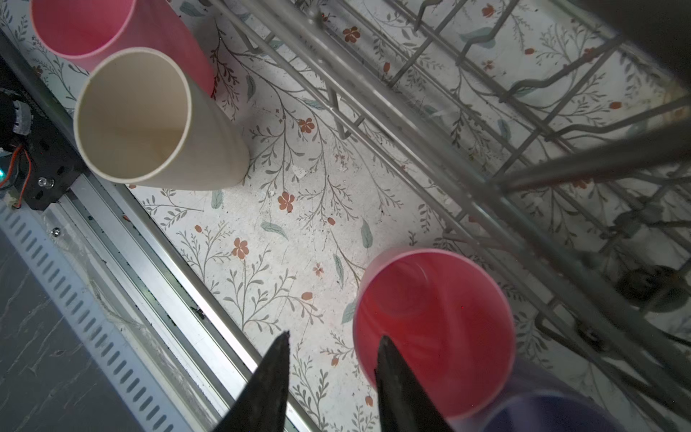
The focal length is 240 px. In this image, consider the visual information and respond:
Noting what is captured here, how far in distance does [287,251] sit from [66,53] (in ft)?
0.69

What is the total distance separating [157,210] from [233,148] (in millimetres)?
126

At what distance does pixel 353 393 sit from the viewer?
8.70 inches

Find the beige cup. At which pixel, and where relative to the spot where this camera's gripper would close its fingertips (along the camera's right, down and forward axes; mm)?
(149,122), offset (-147, -116, 95)

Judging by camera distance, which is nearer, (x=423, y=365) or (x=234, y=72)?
(x=423, y=365)

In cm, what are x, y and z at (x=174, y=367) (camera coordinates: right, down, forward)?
(-15.9, 14.5, 24.0)

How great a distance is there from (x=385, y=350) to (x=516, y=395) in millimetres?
81

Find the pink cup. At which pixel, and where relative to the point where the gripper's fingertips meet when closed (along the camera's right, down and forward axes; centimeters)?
(96,26), offset (-19.0, -18.8, 9.6)

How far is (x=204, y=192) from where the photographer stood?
25.0 cm

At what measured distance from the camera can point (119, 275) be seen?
0.839 feet

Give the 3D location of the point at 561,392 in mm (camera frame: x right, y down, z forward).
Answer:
(105, 78, 112)

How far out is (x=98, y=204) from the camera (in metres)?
0.26

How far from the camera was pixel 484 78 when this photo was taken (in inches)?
8.70

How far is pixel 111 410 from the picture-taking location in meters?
0.24

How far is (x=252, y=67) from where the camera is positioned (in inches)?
9.88

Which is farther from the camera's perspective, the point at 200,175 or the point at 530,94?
the point at 530,94

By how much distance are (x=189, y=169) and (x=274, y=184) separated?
0.09 meters

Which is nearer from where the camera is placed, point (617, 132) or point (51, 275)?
point (617, 132)

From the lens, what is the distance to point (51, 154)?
26.2 centimetres
